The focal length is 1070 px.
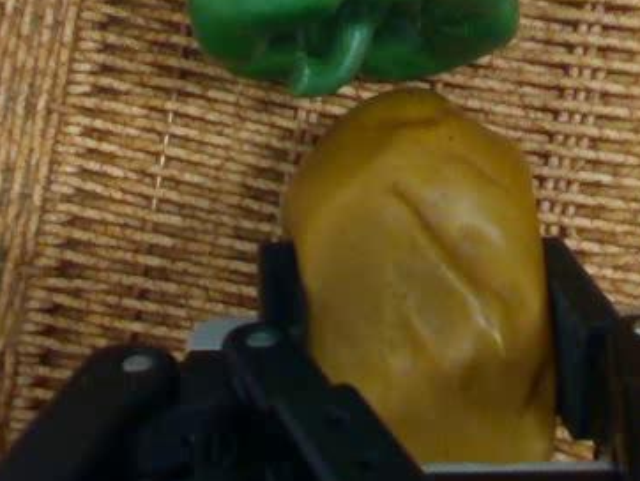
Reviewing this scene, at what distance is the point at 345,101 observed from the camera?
247 mm

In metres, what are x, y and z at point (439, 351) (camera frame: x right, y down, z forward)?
(0.018, 0.017, 0.168)

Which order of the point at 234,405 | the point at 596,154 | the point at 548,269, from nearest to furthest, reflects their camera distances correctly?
the point at 234,405 < the point at 548,269 < the point at 596,154

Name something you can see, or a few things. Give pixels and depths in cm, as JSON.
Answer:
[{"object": "yellow pepper", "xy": [430, 267], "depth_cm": 17.1}]

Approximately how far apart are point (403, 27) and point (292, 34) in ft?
0.07

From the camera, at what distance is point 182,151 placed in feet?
0.82

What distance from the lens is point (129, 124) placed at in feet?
0.83

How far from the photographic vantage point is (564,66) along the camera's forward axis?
9.49 inches

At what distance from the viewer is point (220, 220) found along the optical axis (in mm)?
250

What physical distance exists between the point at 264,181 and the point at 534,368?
96 millimetres

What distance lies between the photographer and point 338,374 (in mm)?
171

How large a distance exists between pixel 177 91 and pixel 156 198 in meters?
0.03

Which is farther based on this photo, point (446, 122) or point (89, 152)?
point (89, 152)

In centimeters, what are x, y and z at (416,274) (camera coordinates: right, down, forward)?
(1.5, 0.5, 17.1)

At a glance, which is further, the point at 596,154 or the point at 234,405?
the point at 596,154

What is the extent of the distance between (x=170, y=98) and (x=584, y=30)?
96mm

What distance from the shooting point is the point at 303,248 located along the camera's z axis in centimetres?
18.1

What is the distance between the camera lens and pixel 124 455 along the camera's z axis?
5.18 inches
